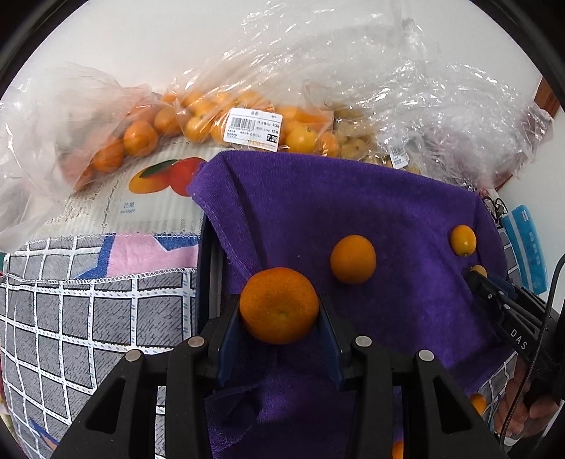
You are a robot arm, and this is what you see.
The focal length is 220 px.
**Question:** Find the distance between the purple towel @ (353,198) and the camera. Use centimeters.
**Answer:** It's 17.9 cm away.

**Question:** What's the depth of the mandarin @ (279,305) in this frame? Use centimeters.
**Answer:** Approximately 9.4 cm.

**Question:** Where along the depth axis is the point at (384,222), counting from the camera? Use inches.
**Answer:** Its depth is about 7.1 in.

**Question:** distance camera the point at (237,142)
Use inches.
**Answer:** About 7.4 in.

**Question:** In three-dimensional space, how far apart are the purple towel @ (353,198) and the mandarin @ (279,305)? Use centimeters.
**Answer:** approx 12.7 cm

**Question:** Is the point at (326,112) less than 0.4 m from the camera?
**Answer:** Yep

